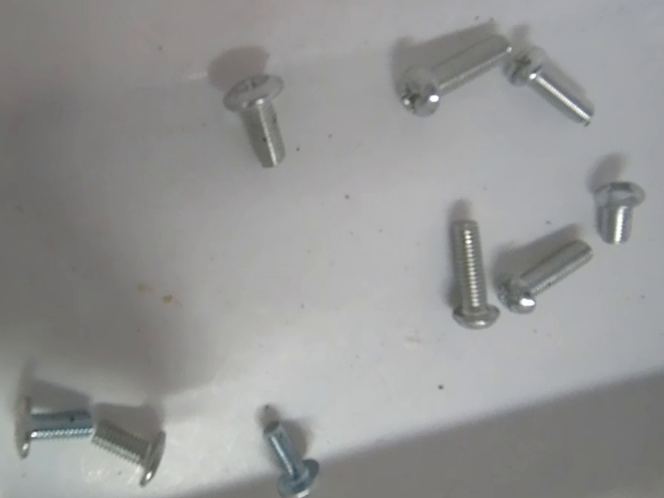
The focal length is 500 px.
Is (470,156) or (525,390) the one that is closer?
(470,156)

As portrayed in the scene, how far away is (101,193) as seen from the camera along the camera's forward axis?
0.281 ft

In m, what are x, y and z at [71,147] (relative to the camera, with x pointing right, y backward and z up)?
(-0.046, -0.081, 0.017)

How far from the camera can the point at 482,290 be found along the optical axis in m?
0.120

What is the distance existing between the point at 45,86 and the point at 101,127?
0.036 ft

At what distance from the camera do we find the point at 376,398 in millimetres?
119

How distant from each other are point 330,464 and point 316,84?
81 millimetres

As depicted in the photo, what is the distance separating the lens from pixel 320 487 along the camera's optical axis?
12.1cm

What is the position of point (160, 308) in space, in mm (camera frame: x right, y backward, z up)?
(-35, -95, -11)

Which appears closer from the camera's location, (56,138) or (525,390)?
(56,138)

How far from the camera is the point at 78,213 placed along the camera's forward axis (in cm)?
8.5

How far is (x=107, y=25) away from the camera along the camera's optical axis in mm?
76

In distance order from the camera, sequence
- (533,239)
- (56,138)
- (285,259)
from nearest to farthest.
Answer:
(56,138), (285,259), (533,239)

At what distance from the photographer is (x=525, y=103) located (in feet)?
0.370

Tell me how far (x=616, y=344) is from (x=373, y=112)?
0.085 m

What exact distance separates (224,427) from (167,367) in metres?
0.019

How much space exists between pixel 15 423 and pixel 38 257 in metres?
0.035

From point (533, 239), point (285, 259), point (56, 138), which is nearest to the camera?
point (56, 138)

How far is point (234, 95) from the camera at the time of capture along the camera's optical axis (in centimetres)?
8.9

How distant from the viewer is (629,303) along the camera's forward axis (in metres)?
0.137

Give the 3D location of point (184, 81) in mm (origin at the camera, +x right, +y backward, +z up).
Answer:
(-27, -86, 28)

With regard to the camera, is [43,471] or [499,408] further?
[499,408]

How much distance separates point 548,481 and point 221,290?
0.331 feet
